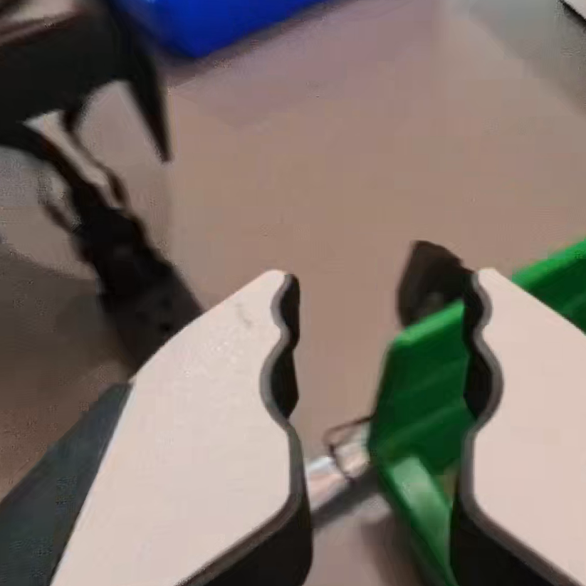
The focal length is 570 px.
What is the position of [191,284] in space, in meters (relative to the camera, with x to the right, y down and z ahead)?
(-0.050, -0.004, 0.323)

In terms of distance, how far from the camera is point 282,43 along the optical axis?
45.1cm

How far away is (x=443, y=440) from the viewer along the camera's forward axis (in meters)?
0.214

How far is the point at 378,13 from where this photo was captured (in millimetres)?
462

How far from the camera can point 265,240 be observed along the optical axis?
0.334 meters

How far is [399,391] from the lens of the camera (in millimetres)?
178

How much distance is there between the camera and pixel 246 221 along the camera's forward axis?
1.130 ft

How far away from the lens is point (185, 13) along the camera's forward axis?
417 millimetres

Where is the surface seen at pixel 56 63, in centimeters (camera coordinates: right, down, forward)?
(-4.9, -5.0, 13.7)

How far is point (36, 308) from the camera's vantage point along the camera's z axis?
327mm

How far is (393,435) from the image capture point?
0.639 feet

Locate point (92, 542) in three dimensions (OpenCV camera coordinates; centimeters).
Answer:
(-2.3, 3.0, 7.2)
